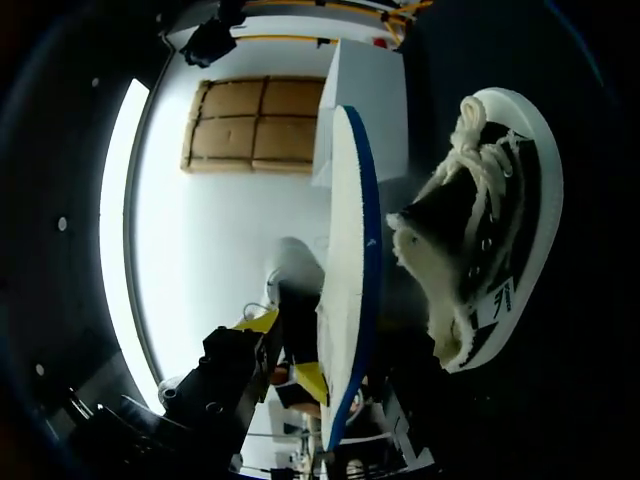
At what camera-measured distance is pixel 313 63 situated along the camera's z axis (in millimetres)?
1375

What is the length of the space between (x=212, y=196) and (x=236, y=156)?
1.196ft

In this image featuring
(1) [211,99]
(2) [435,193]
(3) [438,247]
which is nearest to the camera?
(3) [438,247]

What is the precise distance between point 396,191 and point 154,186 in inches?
74.97

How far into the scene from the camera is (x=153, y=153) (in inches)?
53.31

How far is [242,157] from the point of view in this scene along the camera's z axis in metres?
1.36

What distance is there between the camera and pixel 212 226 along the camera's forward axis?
1.48m

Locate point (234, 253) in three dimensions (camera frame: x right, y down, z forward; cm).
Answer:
(-64.7, 12.6, 151.5)

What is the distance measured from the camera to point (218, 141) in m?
1.33

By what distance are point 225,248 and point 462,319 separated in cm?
161.9

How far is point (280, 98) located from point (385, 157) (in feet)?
4.58

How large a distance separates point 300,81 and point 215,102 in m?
0.69

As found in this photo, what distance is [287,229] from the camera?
1.54 m

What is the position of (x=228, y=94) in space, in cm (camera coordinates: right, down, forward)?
(-72.6, -112.9, 129.1)

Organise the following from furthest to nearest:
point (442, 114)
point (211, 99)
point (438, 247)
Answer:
point (211, 99) → point (442, 114) → point (438, 247)

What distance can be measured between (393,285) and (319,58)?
193.4cm

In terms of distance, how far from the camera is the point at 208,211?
1467 millimetres

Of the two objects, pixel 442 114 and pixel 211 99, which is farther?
pixel 211 99

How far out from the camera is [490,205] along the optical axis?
0.09 meters

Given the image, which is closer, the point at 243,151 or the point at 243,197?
the point at 243,151

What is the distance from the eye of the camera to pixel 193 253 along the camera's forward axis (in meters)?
1.48

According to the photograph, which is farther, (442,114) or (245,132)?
(245,132)

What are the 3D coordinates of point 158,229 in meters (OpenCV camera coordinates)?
(-1.375, -0.062, 1.425)
